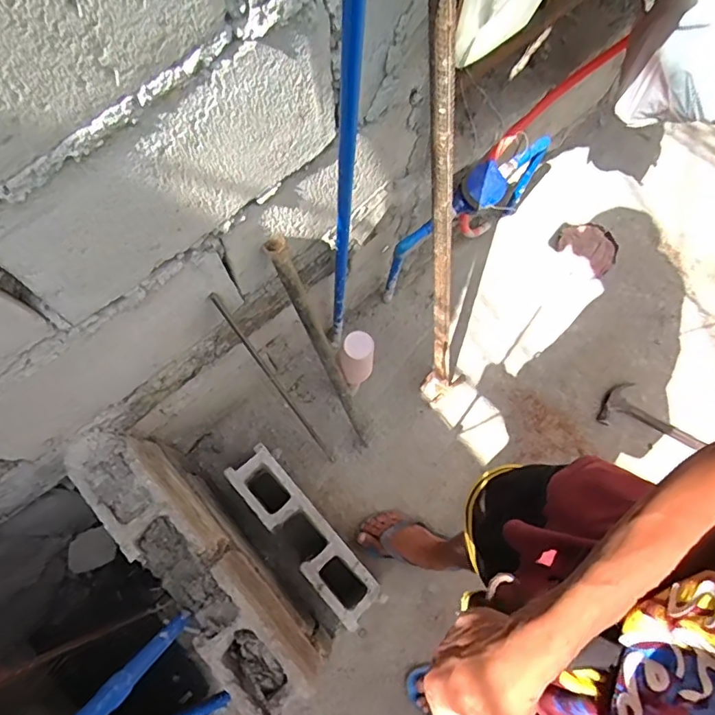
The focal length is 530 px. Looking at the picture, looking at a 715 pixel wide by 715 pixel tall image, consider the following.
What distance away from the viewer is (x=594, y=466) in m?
0.553

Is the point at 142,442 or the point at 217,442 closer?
the point at 142,442

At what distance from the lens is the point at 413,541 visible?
3.758 feet

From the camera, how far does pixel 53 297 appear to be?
1.790ft

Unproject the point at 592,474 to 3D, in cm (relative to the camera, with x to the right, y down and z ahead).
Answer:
(23.8, 11.8, 53.7)

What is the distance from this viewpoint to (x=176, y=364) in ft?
2.795

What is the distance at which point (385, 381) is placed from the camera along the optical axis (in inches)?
50.85

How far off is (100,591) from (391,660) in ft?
2.107

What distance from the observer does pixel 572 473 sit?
57.1 centimetres

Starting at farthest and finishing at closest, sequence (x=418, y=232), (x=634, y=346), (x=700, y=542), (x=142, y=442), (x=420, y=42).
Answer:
(x=634, y=346)
(x=418, y=232)
(x=142, y=442)
(x=420, y=42)
(x=700, y=542)

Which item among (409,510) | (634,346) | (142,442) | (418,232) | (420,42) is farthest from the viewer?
(634,346)

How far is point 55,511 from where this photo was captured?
1.074 meters

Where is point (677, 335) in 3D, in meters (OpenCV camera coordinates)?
(0.822, -0.057, 1.362)

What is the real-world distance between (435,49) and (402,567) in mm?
1006

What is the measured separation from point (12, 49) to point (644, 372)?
4.500ft

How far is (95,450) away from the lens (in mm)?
804

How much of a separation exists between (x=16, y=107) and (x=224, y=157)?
0.220m

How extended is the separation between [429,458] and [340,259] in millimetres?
580

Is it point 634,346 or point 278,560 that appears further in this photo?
point 634,346

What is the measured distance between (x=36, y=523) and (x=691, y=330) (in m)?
1.572

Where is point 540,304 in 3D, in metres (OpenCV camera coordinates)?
(0.465, -0.135, 1.347)

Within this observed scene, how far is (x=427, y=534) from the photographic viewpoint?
1.154 m

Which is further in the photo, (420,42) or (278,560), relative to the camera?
(278,560)
